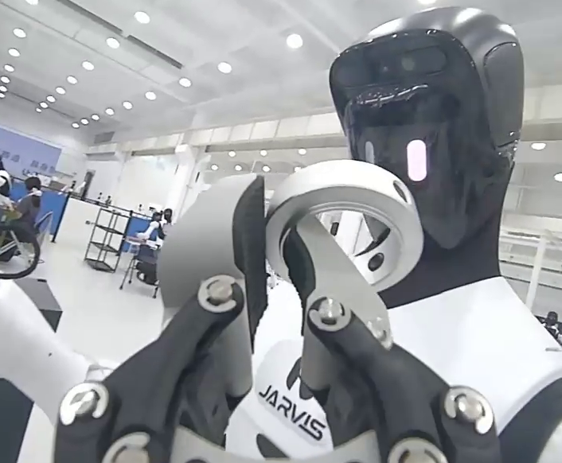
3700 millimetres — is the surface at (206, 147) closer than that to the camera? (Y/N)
N
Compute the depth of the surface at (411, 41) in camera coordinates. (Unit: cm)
Approximately 29.7 centimetres
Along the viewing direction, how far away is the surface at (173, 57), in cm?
Approximately 633.7 centimetres
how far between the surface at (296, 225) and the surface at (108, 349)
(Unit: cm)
Approximately 366.2 centimetres
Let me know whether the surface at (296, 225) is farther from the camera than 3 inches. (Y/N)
Y
